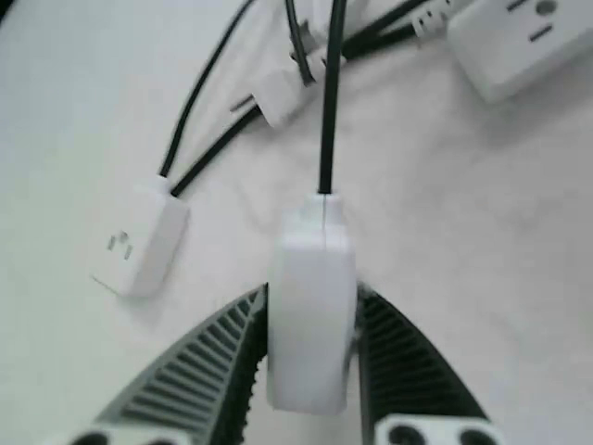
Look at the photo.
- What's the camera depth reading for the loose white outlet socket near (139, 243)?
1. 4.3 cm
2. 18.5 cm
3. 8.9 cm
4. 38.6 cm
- 2. 18.5 cm
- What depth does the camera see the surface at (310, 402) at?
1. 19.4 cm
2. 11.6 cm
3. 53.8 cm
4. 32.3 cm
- 2. 11.6 cm
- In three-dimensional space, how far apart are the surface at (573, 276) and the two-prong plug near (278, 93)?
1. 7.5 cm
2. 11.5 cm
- 2. 11.5 cm
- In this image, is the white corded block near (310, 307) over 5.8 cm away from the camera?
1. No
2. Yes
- 2. Yes
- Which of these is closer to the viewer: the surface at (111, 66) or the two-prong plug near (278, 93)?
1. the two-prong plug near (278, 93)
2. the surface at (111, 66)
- 1. the two-prong plug near (278, 93)
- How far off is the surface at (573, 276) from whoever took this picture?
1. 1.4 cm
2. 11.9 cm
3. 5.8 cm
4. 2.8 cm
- 2. 11.9 cm
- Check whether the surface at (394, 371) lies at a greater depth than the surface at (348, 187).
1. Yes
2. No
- 2. No
